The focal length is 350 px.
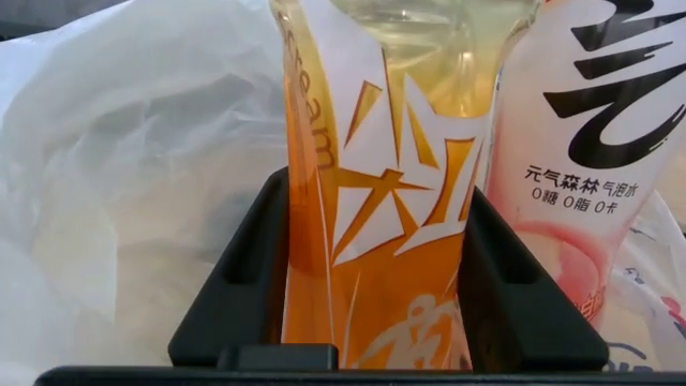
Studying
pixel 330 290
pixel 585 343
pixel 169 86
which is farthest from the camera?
pixel 169 86

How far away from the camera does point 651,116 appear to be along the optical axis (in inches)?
4.14

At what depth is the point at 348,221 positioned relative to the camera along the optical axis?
83 millimetres

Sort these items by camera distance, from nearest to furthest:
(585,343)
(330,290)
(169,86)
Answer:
(585,343) < (330,290) < (169,86)

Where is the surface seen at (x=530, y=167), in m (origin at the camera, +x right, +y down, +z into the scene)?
(0.064, -0.008, 0.120)

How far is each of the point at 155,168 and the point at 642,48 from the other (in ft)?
0.69

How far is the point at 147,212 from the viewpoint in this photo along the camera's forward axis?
7.54 inches

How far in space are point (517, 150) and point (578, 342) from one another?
0.07 m

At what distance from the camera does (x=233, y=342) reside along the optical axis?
0.210ft

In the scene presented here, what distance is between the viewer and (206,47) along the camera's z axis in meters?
0.18

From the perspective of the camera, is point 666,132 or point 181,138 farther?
point 181,138

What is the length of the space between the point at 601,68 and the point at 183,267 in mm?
209

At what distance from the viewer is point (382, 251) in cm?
8.6

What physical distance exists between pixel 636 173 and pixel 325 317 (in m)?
0.11

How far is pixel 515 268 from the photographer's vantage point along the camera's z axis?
8.5 cm

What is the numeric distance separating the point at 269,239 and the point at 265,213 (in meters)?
0.01

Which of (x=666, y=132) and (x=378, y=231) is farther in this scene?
(x=666, y=132)

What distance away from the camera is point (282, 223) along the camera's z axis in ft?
0.32

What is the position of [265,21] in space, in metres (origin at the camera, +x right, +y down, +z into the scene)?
(-0.041, -0.089, 0.183)

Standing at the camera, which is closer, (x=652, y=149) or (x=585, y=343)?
(x=585, y=343)

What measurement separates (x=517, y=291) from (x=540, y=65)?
7.4 centimetres

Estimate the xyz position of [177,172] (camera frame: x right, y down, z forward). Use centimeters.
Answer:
(-9.6, -1.1, 20.1)

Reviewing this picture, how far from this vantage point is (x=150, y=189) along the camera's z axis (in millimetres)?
192
